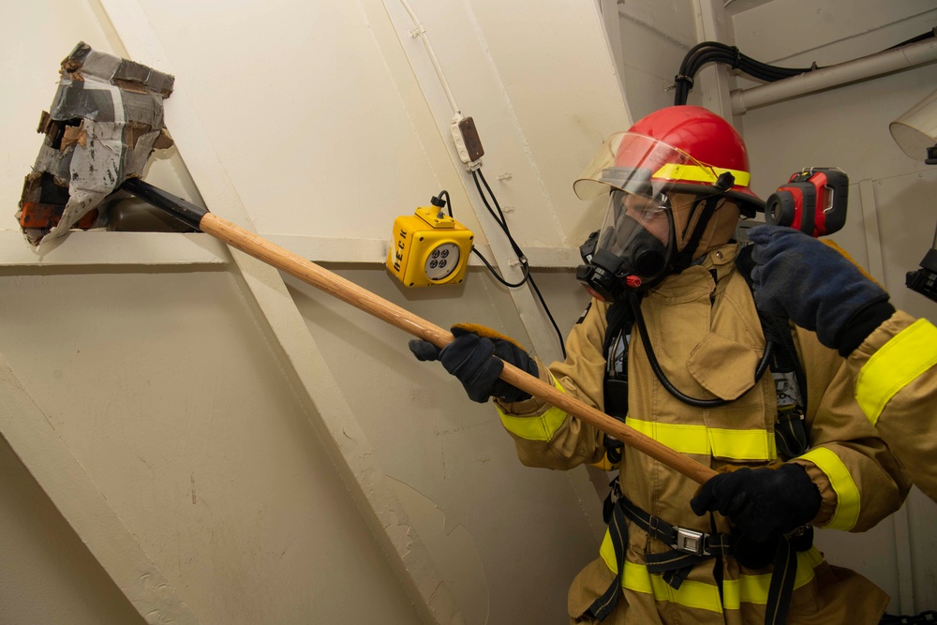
In this image, is the scba face mask narrower than 0.4m? Answer yes or no. Yes.
Check whether the black glove at (816,288) measures more than 0.2m from side to side. Answer yes or no. No.
what is distance of the yellow electrical outlet box to the camera
No need to be exact. 1.4m.
How long is the scba face mask from one end to the other? No need to be exact. 0.2m.
what's the real distance the yellow electrical outlet box at (429,248) to the scba face mask at (629,245)
No need to be exact. 0.4m.
Check whether the yellow electrical outlet box measures more than 0.35m from side to side. Answer yes or no. No.
